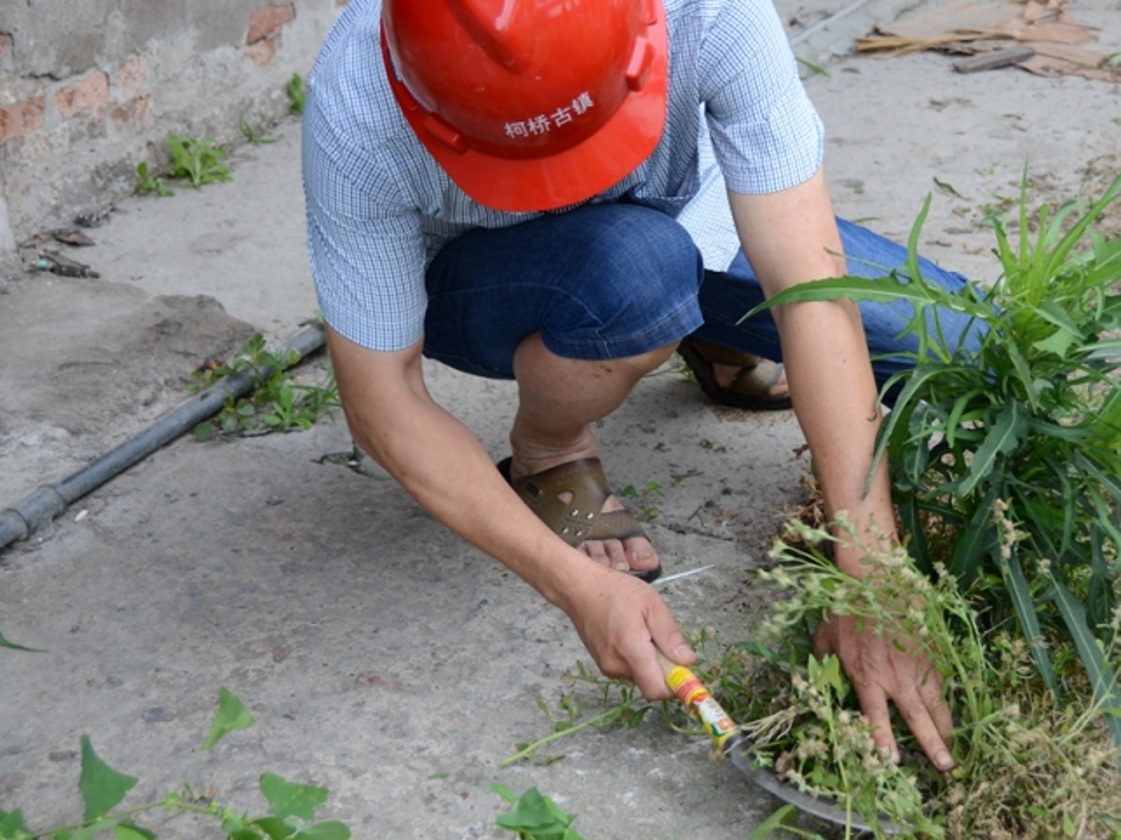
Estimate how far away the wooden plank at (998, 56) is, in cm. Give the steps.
Edges: (952, 68), (1034, 51)
Actual size: about 25.1 cm
Size in the image = sqrt((1034 - 952)^2 + (68 - 51)^2) = 84 px
Focal length: about 1460 px
Depth = focal length * actual size / size in the image = 1460 * 25.1 / 84 = 436.3 cm
